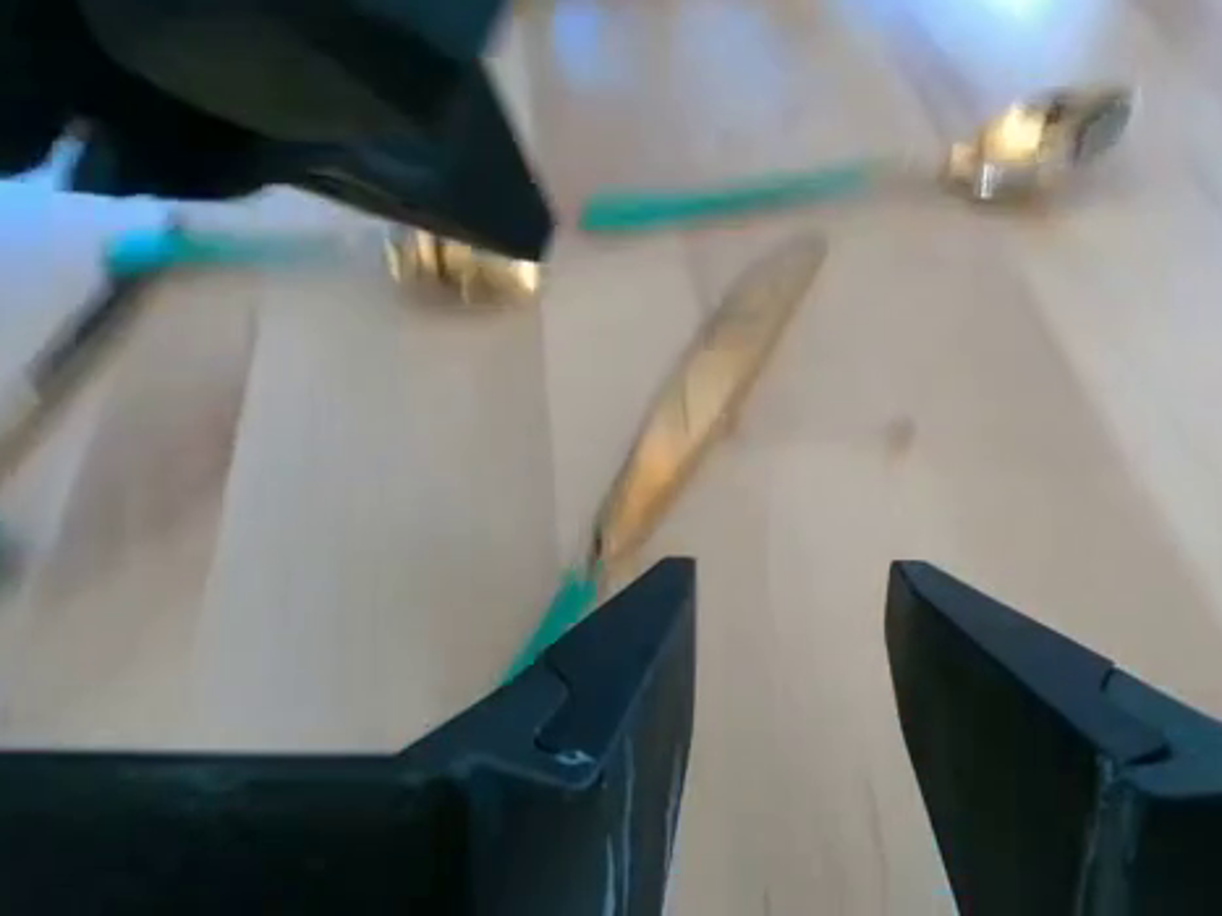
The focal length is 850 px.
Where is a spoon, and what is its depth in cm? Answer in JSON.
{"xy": [1055, 132], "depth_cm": 27.2}
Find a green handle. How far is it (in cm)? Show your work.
Location: (618, 210)
Opposite edges: (581, 217), (872, 179)
Apparent span = sqrt((872 - 581)^2 + (217 - 179)^2) = 293 px
Physical span: about 9.7 cm
Depth = focal length * physical span / apparent span = 850 * 9.7 / 293 = 28.1 cm
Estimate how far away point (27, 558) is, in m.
0.23
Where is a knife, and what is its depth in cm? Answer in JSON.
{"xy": [707, 388], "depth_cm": 23.3}
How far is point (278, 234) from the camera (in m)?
0.30
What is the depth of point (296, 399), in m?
0.25
